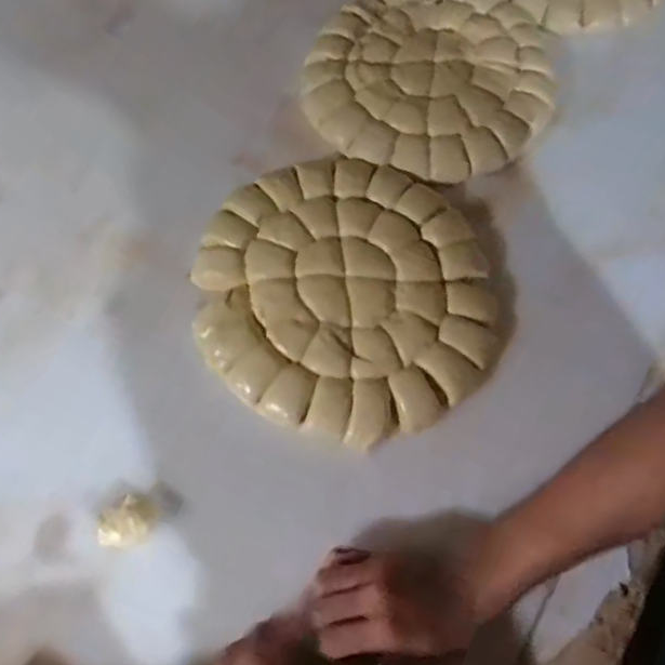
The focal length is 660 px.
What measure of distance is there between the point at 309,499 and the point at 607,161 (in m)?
0.523

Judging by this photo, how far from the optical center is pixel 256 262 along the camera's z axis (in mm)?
623

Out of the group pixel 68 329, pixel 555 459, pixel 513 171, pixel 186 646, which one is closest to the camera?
pixel 186 646

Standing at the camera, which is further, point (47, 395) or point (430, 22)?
point (430, 22)

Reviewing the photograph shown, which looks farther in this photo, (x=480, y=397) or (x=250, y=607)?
(x=480, y=397)

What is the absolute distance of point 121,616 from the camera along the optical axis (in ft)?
1.682

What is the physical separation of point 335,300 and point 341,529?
0.202 metres

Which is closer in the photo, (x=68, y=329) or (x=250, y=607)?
(x=250, y=607)

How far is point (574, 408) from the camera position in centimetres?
57.0

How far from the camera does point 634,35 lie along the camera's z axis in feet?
2.639

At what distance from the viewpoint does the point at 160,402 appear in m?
0.577

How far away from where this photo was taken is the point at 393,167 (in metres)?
0.683

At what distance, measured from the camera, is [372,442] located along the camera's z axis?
0.572 metres

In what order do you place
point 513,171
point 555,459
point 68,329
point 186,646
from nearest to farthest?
1. point 186,646
2. point 555,459
3. point 68,329
4. point 513,171

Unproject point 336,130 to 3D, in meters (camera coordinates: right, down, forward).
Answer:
(0.003, -0.211, 0.703)

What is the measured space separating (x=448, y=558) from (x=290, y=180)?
14.98 inches

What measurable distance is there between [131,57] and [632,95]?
0.578 metres

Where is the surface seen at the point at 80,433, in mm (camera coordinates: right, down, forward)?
(-223, 90, 575)

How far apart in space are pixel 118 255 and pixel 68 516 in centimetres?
25.0

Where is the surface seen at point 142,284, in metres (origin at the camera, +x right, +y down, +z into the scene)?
(-0.185, -0.045, 0.636)

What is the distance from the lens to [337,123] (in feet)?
2.312

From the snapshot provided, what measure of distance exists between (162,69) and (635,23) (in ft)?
1.819

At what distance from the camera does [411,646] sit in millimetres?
470
